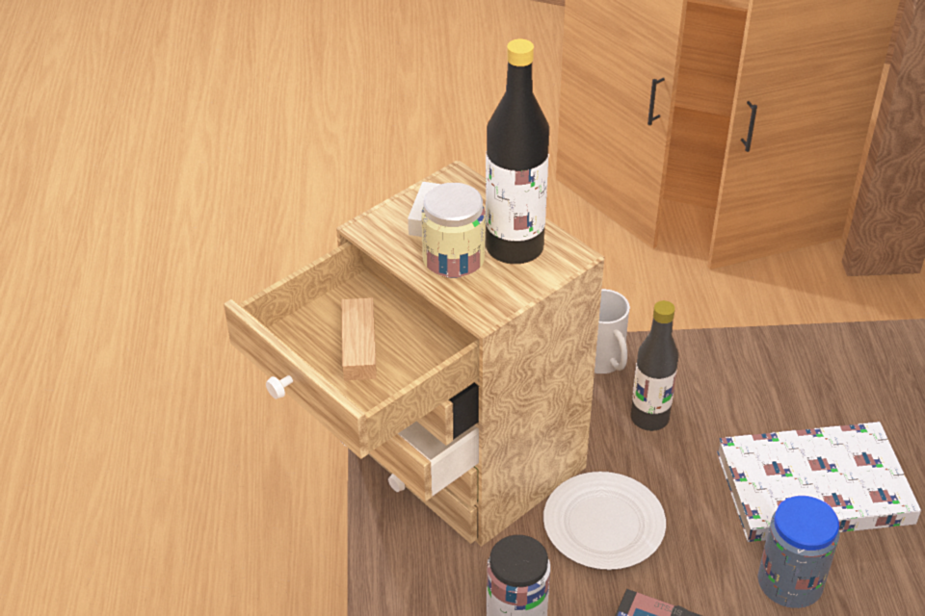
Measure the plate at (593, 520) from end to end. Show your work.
Real span ≈ 17.3 cm
Opposite edges: (543, 520), (665, 520)
Apparent span = 665 - 543 = 122 px
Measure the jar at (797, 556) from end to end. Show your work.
Real span ≈ 15.7 cm
Opposite edges: (785, 605), (812, 497)
Apparent span = √((812 - 785)² + (605 - 497)²) = 111 px
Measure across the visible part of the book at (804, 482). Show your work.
Real span ≈ 25.3 cm
Opposite edges: (731, 490), (902, 472)
Apparent span = √((902 - 731)² + (490 - 472)²) = 172 px
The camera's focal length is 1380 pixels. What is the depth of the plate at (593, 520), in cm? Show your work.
Distance from the camera = focal length · real span / apparent span = 1380 · 17.3 / 122 = 195.7 cm
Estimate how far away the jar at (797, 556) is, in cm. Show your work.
Distance from the camera = focal length · real span / apparent span = 1380 · 15.7 / 111 = 195.2 cm
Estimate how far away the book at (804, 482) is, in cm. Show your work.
Distance from the camera = focal length · real span / apparent span = 1380 · 25.3 / 172 = 203.0 cm
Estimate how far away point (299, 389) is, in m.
1.670
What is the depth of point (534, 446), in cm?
190.0
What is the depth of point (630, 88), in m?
3.237
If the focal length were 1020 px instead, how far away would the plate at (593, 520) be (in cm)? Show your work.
Distance from the camera = focal length · real span / apparent span = 1020 · 17.3 / 122 = 144.6 cm
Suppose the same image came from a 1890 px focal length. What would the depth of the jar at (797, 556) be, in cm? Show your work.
Distance from the camera = focal length · real span / apparent span = 1890 · 15.7 / 111 = 267.3 cm
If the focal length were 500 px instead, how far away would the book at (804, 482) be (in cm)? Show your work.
Distance from the camera = focal length · real span / apparent span = 500 · 25.3 / 172 = 73.5 cm
